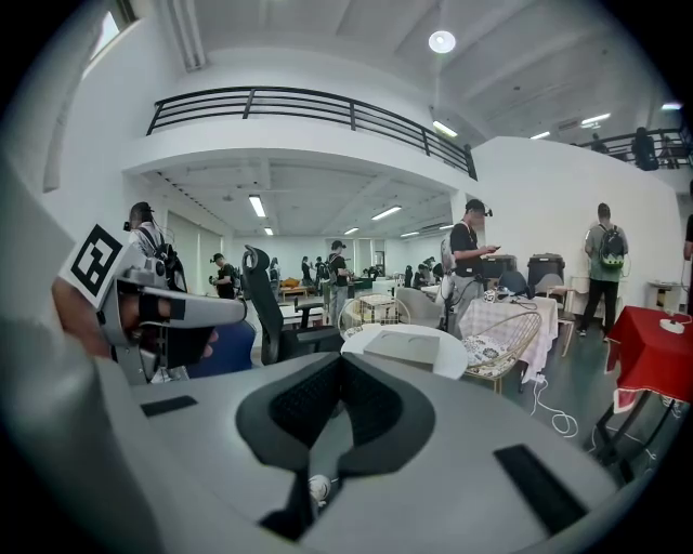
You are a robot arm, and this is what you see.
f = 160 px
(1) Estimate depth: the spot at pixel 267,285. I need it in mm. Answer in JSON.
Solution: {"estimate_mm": 1145}
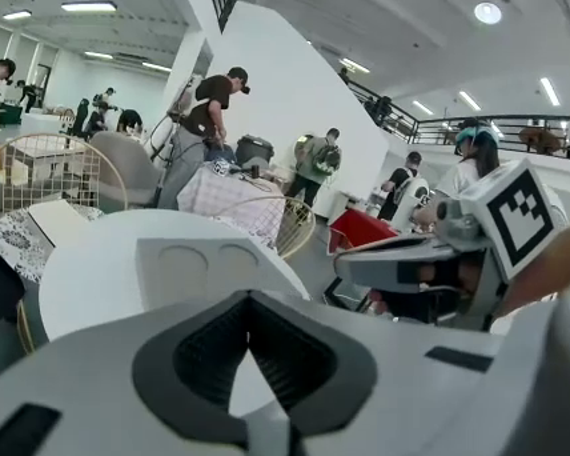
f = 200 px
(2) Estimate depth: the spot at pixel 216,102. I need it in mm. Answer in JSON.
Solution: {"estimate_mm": 1152}
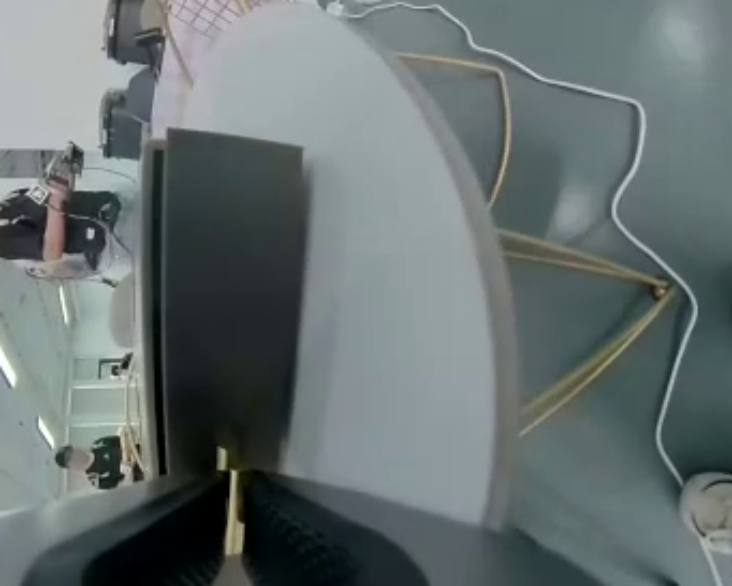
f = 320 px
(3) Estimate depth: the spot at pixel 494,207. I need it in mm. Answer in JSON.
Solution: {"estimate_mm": 762}
